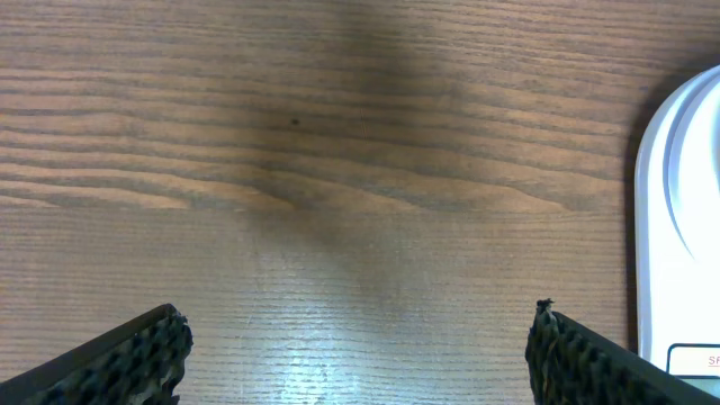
alignment offset from the tool axis to the white digital scale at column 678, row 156:
right: 17.0 centimetres, up: 0.9 centimetres
the white digital scale range from camera:
19.3 centimetres
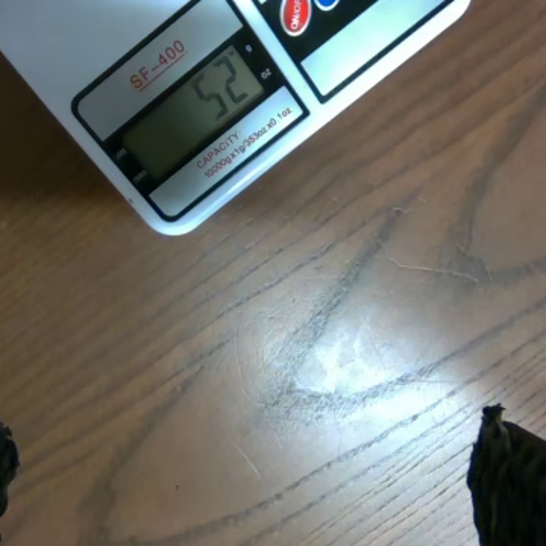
alignment offset from the tool axis to the scale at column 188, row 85:
left: 2.0 centimetres, up: 5.5 centimetres
the scale range from camera:
17.6 centimetres
